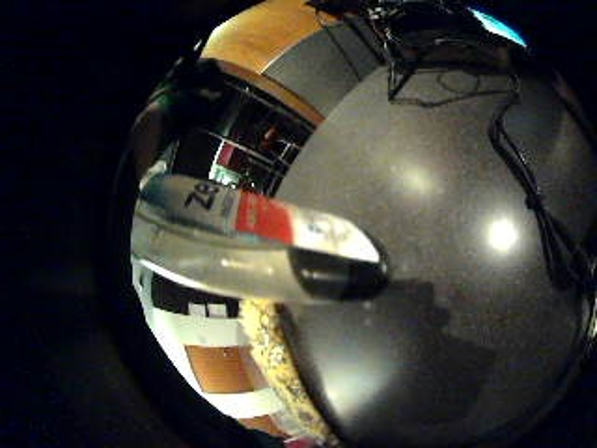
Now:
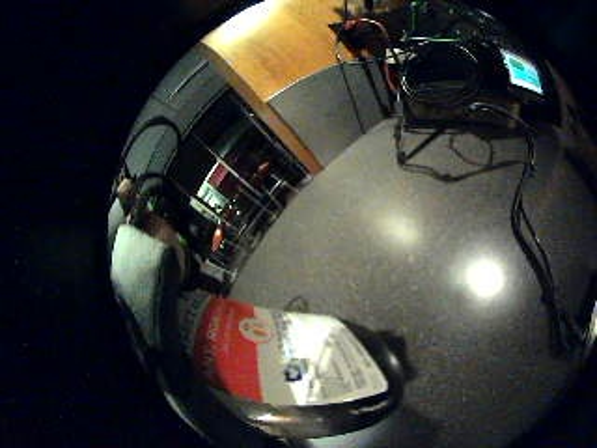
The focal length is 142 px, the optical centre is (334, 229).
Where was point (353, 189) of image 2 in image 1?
[351, 128]
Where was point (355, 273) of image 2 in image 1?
[353, 190]
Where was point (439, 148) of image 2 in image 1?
[424, 81]
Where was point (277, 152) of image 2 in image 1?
[280, 116]
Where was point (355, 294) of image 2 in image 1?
[353, 204]
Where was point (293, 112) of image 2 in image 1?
[289, 76]
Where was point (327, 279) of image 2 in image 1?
[332, 200]
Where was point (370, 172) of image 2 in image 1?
[365, 112]
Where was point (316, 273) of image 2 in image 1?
[323, 199]
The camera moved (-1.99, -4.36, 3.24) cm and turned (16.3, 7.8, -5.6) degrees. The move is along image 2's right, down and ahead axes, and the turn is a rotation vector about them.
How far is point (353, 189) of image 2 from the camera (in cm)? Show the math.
Match in image 1: (351, 128)
Lens distortion: too large to triangulate
Depth by eye: about 22.7 cm
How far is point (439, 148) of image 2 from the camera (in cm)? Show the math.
Match in image 1: (424, 81)
Lens distortion: too large to triangulate
Depth by eye: about 17.0 cm
